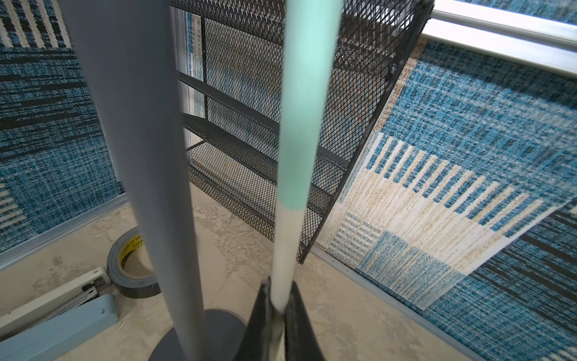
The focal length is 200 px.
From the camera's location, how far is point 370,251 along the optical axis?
39.5 cm

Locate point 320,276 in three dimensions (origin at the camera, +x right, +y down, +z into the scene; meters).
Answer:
(0.078, 0.177, 0.380)

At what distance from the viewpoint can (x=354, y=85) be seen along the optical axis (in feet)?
0.931

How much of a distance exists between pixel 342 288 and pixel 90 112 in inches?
21.38

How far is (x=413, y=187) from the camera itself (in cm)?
31.3

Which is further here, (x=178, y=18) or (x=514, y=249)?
(x=178, y=18)

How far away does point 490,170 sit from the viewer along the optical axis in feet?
0.845

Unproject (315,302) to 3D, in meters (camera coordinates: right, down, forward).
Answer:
(0.061, 0.201, 0.342)

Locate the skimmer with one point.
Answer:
(298,124)

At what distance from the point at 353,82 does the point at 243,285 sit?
340 mm

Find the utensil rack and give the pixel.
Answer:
[140, 156]

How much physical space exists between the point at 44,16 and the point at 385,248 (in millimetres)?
618

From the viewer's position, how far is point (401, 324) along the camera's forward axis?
346mm

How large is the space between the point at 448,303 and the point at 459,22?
405 mm

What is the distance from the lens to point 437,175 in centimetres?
29.0

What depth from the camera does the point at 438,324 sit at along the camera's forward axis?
0.379 meters

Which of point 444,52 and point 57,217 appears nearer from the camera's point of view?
point 444,52

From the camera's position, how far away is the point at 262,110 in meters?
0.393

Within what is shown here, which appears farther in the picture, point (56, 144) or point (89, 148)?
point (89, 148)
